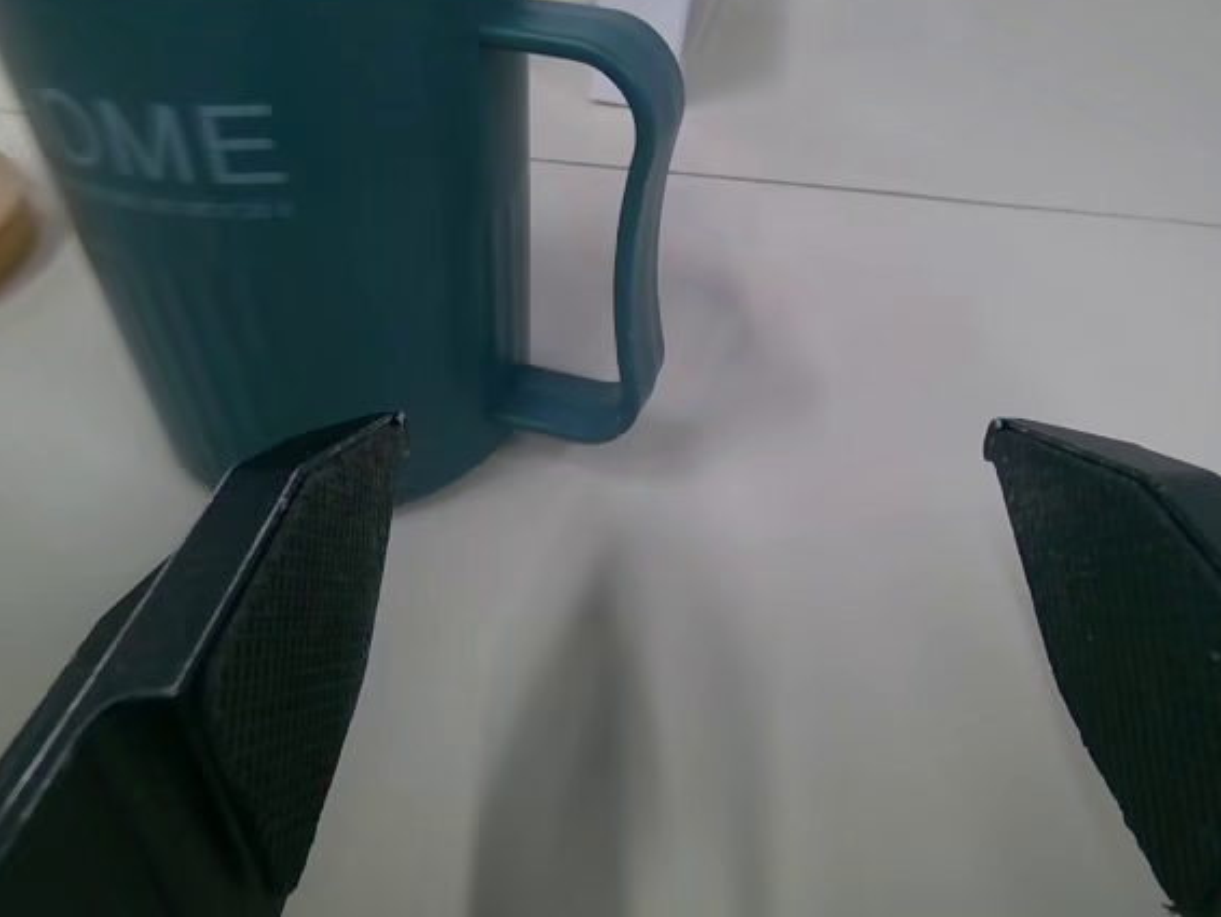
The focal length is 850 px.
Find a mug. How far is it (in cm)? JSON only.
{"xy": [279, 117], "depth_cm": 10.8}
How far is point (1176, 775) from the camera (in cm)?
6.6
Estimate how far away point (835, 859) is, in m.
0.114
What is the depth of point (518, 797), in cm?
12.1
